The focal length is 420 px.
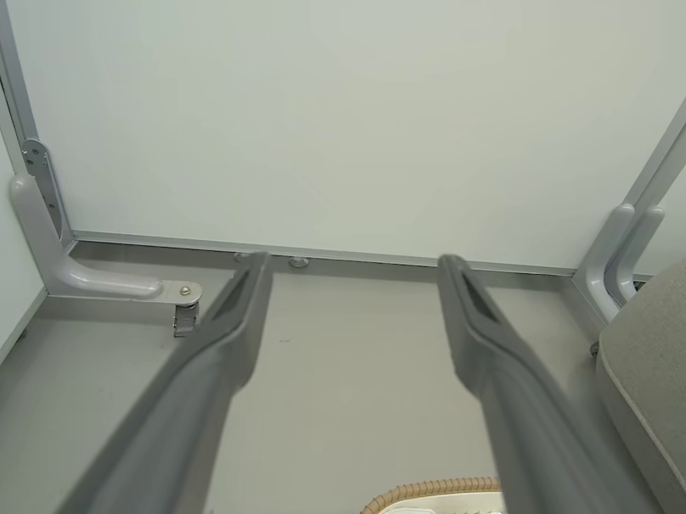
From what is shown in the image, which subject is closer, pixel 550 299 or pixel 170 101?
pixel 170 101

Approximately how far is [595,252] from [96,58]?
835 millimetres

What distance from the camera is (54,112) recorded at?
1.713 feet

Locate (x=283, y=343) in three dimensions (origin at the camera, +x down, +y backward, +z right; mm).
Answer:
(131, -637, -90)

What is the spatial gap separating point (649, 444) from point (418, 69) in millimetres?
543

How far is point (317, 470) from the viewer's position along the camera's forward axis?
0.50 metres

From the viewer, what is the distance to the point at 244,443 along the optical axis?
511mm

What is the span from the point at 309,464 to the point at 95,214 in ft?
1.56

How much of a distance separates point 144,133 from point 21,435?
400 millimetres

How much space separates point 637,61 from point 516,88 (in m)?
0.17

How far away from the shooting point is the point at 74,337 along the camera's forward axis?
584 mm

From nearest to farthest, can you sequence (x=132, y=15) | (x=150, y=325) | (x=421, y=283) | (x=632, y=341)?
(x=132, y=15)
(x=632, y=341)
(x=150, y=325)
(x=421, y=283)

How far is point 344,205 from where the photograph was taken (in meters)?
0.66

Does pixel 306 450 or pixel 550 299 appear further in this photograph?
pixel 550 299

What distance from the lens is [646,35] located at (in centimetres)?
53.1

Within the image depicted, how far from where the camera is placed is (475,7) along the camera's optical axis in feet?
1.62

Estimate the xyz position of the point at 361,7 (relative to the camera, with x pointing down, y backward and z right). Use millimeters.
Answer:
(-299, -483, 22)

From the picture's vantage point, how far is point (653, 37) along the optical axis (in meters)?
0.53

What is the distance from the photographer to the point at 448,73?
543mm

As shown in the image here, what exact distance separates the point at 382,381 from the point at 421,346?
10.0 cm

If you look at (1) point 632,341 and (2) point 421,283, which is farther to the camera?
(2) point 421,283

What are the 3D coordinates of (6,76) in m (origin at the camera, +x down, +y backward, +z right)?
(-0.219, -0.480, -0.408)

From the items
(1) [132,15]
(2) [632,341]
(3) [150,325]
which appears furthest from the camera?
(3) [150,325]
